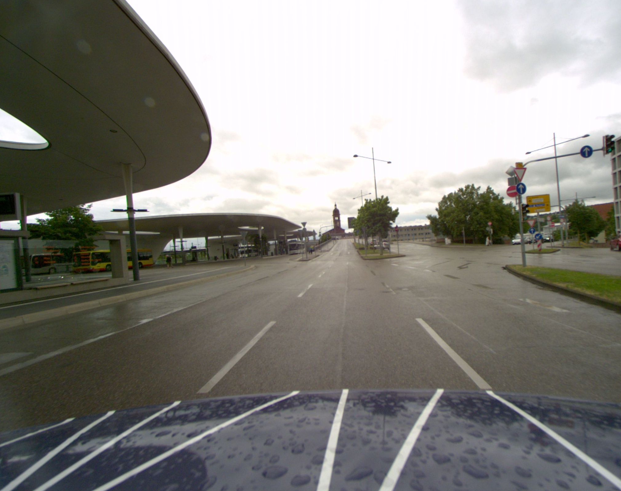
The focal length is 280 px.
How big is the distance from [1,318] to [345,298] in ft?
30.7

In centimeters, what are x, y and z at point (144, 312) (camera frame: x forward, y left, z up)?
(871, 467, -194)

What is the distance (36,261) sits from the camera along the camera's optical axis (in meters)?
12.2

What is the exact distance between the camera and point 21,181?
68.5 ft

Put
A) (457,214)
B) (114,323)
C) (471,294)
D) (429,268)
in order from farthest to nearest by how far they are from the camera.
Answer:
(457,214)
(429,268)
(471,294)
(114,323)

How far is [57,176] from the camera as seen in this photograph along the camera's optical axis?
20.1 metres

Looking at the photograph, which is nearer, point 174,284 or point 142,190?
point 174,284

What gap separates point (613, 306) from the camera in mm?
5416

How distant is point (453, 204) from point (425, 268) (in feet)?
153

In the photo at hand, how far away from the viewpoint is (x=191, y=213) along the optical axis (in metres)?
45.4

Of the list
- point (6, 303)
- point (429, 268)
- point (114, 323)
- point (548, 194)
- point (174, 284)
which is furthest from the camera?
point (548, 194)

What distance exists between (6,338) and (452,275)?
48.6 feet

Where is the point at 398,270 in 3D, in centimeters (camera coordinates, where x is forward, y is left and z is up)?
(1728, -565, -157)

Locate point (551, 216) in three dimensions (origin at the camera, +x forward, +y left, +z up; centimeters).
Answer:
(2555, -2448, 299)

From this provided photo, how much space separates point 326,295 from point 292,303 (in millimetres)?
1569

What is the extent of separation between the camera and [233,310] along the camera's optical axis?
27.1 ft

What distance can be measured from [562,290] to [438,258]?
17325 millimetres

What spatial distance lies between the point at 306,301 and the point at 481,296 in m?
5.37

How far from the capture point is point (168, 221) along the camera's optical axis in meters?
47.1

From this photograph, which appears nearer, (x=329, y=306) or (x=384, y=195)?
(x=329, y=306)

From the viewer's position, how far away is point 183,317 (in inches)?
307

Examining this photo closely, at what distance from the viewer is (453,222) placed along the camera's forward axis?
54409mm

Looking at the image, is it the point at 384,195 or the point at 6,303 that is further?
the point at 384,195
